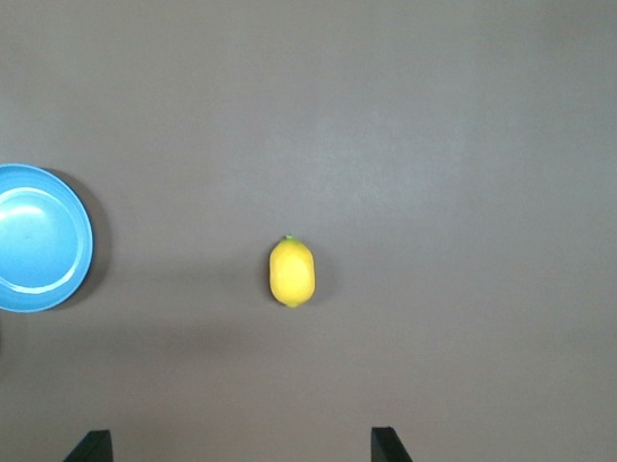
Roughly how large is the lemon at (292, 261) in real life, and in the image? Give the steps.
Actual span ≈ 8.9 cm
Edges: (292, 237), (292, 307)
Span in pixels = 307 − 237 = 70 px
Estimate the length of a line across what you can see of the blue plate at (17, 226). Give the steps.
Actual span ≈ 19.7 cm
Edges: (19, 165), (19, 311)
Span in pixels = 311 − 165 = 146 px
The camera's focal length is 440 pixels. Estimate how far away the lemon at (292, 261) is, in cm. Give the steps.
Distance from the camera = focal length × actual span ÷ span in pixels = 440 × 8.9 ÷ 70 = 55.9 cm
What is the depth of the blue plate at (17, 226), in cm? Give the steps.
Distance from the camera = focal length × actual span ÷ span in pixels = 440 × 19.7 ÷ 146 = 59.4 cm
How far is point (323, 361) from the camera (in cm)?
61.7
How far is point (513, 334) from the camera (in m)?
0.605
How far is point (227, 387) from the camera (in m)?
0.625
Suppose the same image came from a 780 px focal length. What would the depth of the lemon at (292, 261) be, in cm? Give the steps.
Distance from the camera = focal length × actual span ÷ span in pixels = 780 × 8.9 ÷ 70 = 99.2 cm
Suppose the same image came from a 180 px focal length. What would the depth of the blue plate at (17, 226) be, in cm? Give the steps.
Distance from the camera = focal length × actual span ÷ span in pixels = 180 × 19.7 ÷ 146 = 24.3 cm
